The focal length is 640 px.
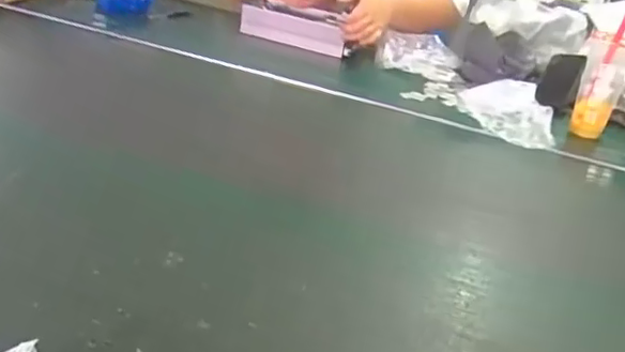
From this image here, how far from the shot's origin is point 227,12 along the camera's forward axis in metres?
1.438

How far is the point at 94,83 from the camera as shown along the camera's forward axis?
150.9 centimetres

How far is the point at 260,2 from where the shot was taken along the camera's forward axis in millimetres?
1397

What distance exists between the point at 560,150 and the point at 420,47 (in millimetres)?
359

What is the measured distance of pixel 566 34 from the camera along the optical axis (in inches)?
51.10

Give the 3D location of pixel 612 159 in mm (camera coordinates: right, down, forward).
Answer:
(530, -28, 1125)

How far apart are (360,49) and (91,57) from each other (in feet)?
2.091

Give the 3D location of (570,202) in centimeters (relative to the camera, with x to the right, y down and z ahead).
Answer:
(47.2, 4.9, 116.4)

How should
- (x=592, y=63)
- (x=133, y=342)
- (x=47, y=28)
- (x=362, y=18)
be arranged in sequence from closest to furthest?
(x=133, y=342) < (x=592, y=63) < (x=362, y=18) < (x=47, y=28)

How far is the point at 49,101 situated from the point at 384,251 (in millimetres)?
861

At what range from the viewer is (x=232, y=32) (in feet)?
4.681

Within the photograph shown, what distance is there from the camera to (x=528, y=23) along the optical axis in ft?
4.341

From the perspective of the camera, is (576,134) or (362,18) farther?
(362,18)

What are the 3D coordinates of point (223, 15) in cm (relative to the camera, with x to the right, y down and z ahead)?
(-20.0, -36.0, 142.8)

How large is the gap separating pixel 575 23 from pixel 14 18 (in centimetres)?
124.8

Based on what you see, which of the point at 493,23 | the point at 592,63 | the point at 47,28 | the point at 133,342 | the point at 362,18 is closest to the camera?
the point at 133,342

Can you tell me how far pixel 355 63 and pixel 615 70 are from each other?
0.483 m

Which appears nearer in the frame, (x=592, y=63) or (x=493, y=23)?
(x=592, y=63)

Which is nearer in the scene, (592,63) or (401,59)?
(592,63)

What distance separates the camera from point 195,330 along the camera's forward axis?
0.649 meters

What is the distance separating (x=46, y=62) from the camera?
1.485m

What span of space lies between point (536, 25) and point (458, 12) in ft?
0.573

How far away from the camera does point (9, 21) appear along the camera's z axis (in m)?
1.489
